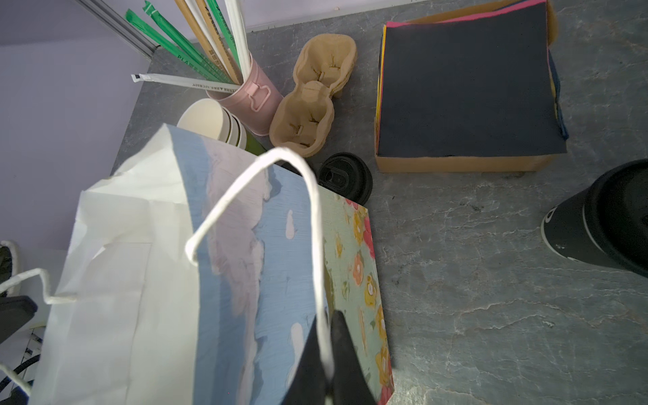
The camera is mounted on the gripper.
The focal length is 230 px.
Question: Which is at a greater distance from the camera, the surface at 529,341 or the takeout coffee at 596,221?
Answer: the surface at 529,341

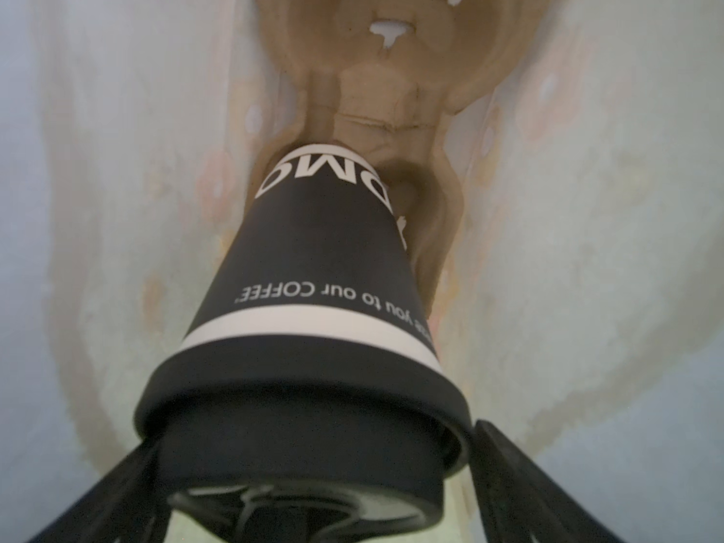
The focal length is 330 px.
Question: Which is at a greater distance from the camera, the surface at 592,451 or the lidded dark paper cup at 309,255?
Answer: the surface at 592,451

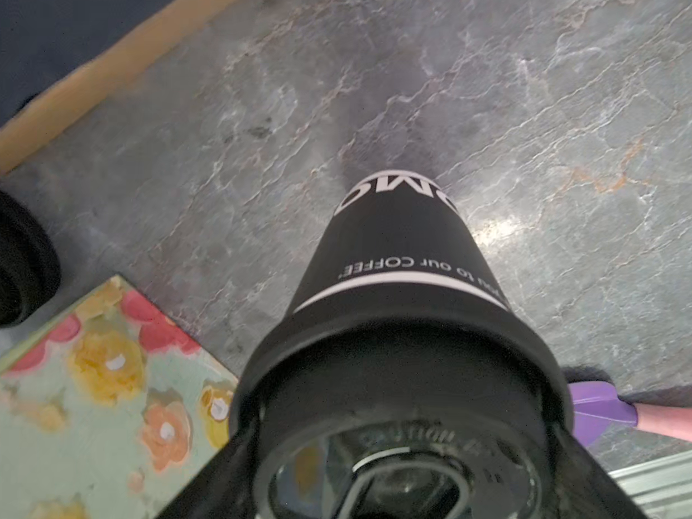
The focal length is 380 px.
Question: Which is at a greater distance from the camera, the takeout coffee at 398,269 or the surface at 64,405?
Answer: the surface at 64,405

